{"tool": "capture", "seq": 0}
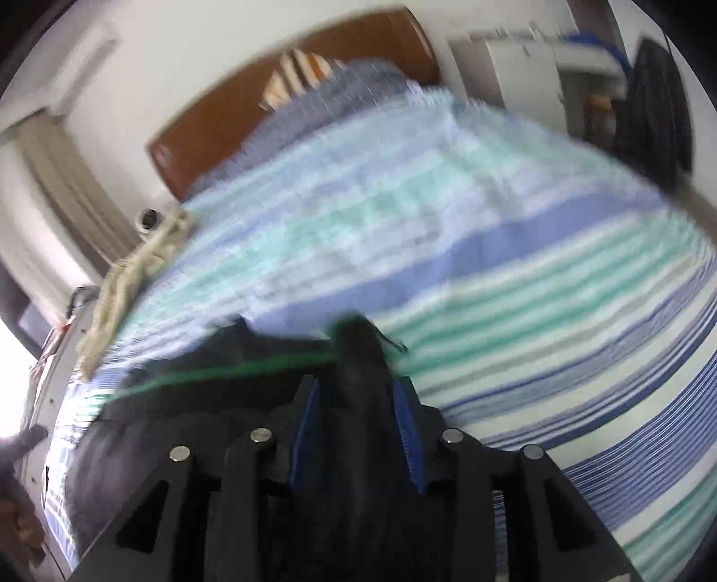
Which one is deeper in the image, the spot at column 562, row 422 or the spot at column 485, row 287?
As for the spot at column 485, row 287 and the spot at column 562, row 422, the farther away is the spot at column 485, row 287.

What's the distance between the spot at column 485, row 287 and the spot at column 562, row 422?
The distance of the spot at column 485, row 287 from the spot at column 562, row 422 is about 4.5 in.

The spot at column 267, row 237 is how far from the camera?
The distance between the lens and the spot at column 267, row 237 is 16.9 in.

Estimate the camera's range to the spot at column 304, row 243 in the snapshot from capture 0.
From where the picture was taken, the spot at column 304, row 243 in the snapshot from capture 0 is about 14.0 in away.

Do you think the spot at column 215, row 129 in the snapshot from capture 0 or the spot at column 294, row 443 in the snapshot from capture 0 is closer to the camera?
Of the spot at column 215, row 129 in the snapshot from capture 0 and the spot at column 294, row 443 in the snapshot from capture 0, the camera is closer to the spot at column 294, row 443 in the snapshot from capture 0.

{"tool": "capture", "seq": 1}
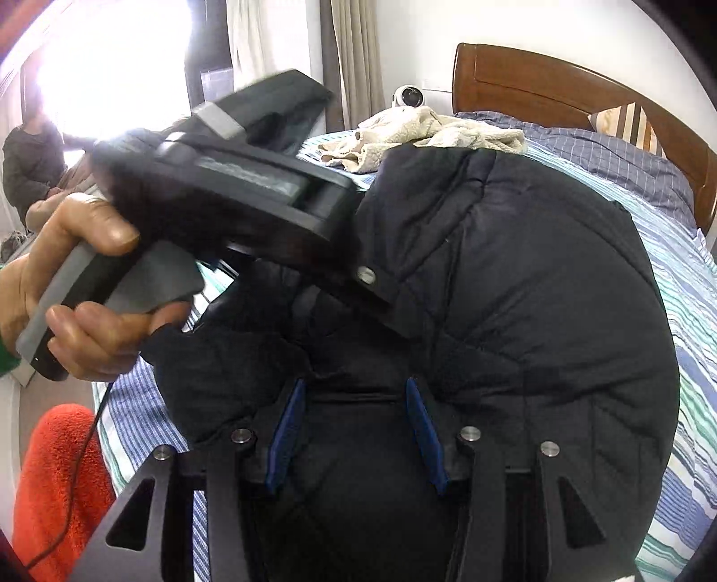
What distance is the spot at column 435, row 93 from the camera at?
The range from the camera to the spot at column 435, row 93 is 57.3 in.

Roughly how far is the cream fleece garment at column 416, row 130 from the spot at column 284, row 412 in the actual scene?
The straight-line distance between the cream fleece garment at column 416, row 130 and the spot at column 284, row 412 is 26.7 in.

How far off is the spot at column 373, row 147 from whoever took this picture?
From the lens, the spot at column 373, row 147 is about 17.8 in away.

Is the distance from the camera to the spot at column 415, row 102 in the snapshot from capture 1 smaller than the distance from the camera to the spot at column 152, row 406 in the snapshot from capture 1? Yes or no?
No.

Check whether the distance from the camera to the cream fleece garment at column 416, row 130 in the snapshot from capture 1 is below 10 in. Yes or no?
No.

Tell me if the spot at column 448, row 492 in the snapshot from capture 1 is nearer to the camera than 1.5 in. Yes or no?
No.

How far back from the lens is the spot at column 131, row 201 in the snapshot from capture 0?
Seen from the camera, the spot at column 131, row 201 in the snapshot from capture 0 lies at a depth of 62.3 in.

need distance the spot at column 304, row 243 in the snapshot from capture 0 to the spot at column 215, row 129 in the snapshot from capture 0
The segment joining the spot at column 304, row 243 in the snapshot from capture 0 and the spot at column 215, row 129 in the snapshot from capture 0 has a length of 58.4 in.

